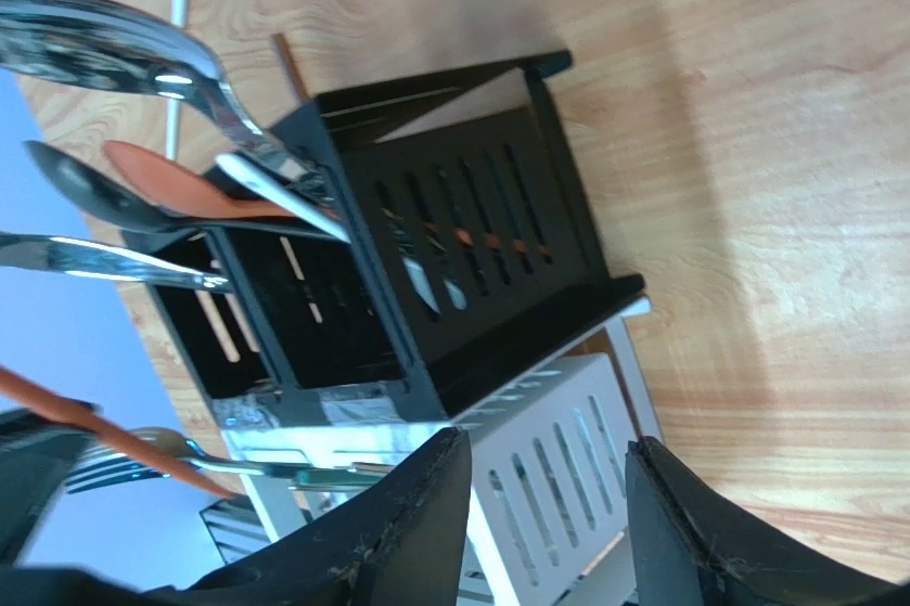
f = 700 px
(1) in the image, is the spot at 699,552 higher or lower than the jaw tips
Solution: Lower
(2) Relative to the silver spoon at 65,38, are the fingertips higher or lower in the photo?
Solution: Lower
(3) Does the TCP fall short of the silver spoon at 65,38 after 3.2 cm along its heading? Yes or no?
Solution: Yes
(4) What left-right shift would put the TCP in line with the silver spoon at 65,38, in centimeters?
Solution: 10.7 to the left
